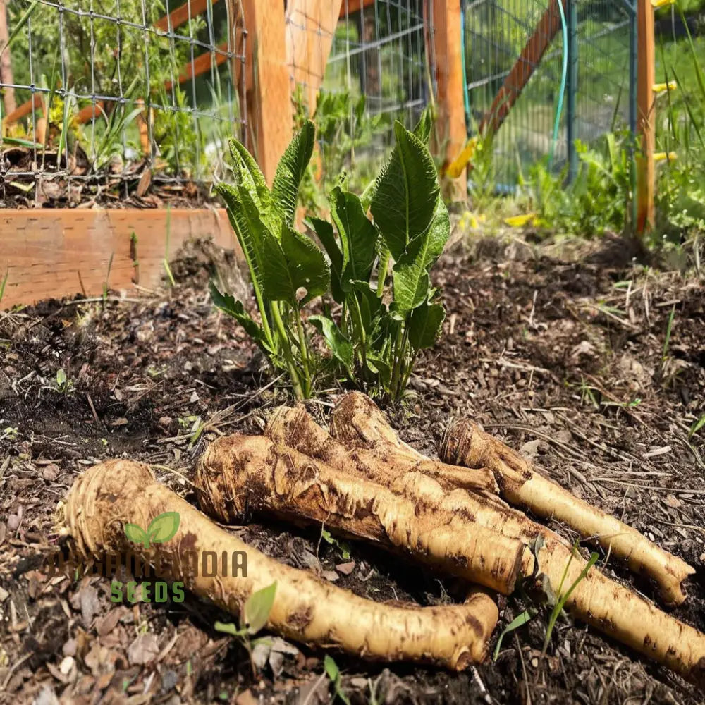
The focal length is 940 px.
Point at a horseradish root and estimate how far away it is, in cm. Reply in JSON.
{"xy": [294, 587], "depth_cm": 61.1}
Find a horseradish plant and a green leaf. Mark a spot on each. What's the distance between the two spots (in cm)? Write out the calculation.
Horseradish plant: at (349, 267), depth: about 81.7 cm
Green leaf: at (405, 192), depth: about 76.4 cm
Difference across the image: about 7.2 cm
Depth difference = 81.7 - 76.4 = 5.3 cm
Distance = sqrt(difference across the image^2 + depth difference^2) = sqrt(7.2^2 + 5.3^2) = 8.9 cm
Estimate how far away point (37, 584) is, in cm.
63.9
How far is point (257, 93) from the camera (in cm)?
119.0
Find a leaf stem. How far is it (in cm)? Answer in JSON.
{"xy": [287, 350], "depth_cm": 82.6}
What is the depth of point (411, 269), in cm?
78.1
